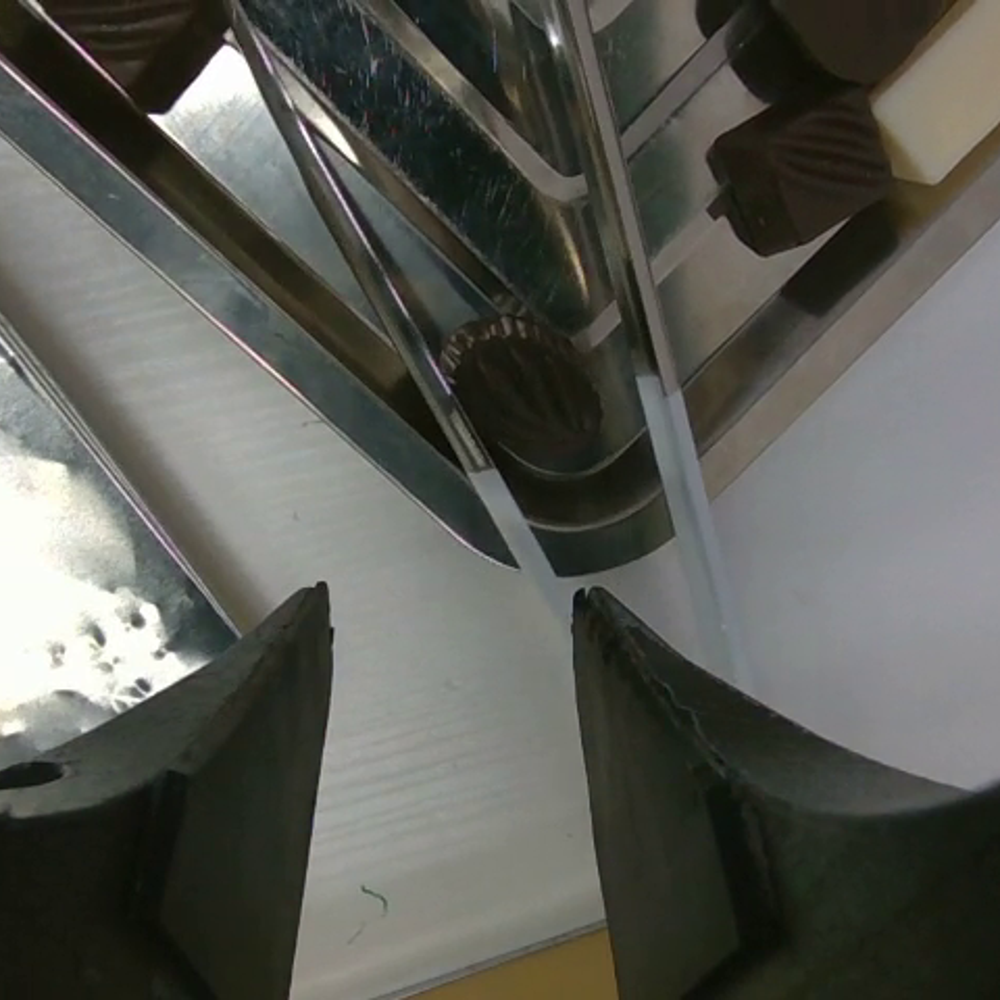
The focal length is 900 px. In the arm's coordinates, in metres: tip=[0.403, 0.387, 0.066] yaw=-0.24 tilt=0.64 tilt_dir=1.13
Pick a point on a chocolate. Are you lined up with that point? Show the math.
Chocolate: at (798, 161)
Going straight down, the gripper lands at: (419, 517)
Offset right in the picture ≈ 0.072 m
Offset up in the picture ≈ 0.073 m
Picture right, in the arm's axes = (cos(yaw), sin(yaw)) = (cos(-0.24), sin(-0.24)) = (0.971, -0.238)
Picture up, in the arm's axes = (-sin(yaw), cos(yaw)) = (0.238, 0.971)
Move = offset right · picture right + offset up · picture up = 0.072 · (0.971, -0.238) + 0.073 · (0.238, 0.971) = (0.087, 0.054) m
New position = tip + move = (0.403, 0.387) + (0.087, 0.054) = (0.490, 0.441) m
Distance to move = √(0.087² + 0.054²) = 0.102 m
Lined up (within 0.02 m)? 0.102 ≥ 0.02, so no
